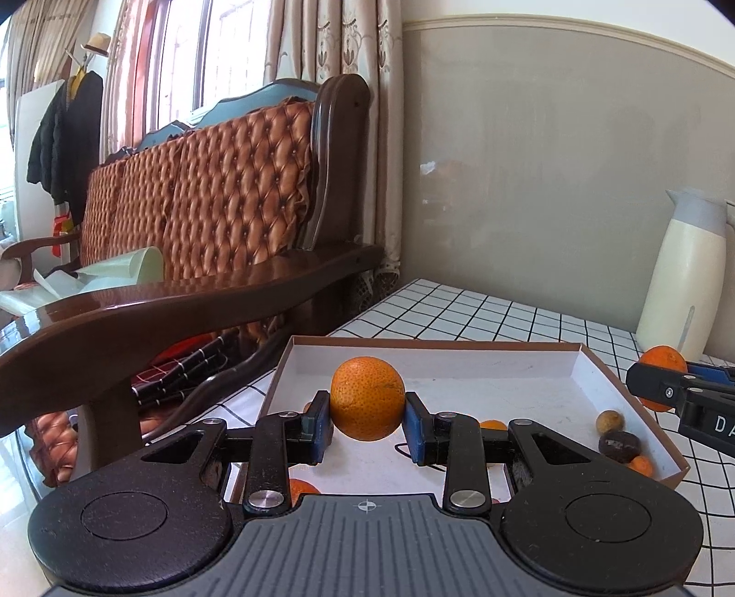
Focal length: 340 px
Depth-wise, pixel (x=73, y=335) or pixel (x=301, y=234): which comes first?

Pixel (x=73, y=335)

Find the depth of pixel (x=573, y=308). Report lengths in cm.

55.5 cm

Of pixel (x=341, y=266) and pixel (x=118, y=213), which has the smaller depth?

Pixel (x=341, y=266)

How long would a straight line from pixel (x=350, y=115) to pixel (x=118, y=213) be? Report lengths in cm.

98.5 cm

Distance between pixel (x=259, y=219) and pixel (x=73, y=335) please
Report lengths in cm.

42.9 cm

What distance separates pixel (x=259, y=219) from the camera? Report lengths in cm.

58.4 cm

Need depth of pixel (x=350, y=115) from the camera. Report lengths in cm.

54.0 cm

